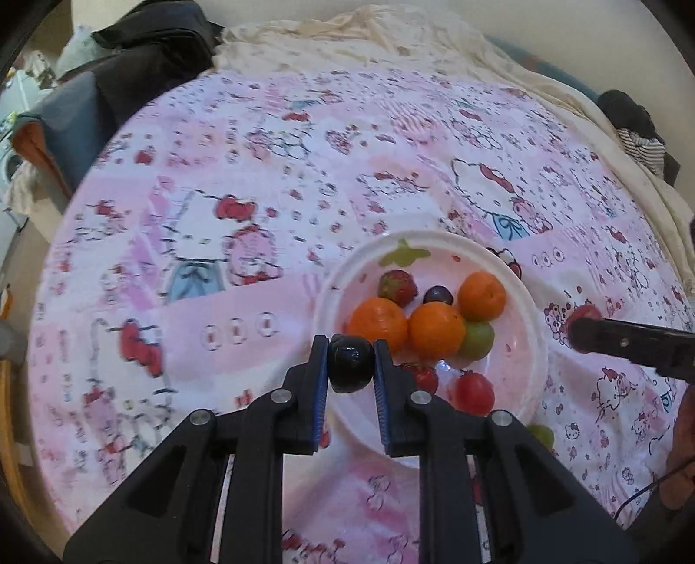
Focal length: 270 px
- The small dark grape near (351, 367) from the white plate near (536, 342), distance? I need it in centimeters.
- 18.3 cm
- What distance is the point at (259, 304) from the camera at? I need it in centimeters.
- 18.7 cm
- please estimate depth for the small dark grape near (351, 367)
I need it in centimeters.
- 10.8 cm
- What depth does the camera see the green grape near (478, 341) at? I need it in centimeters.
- 18.4 cm
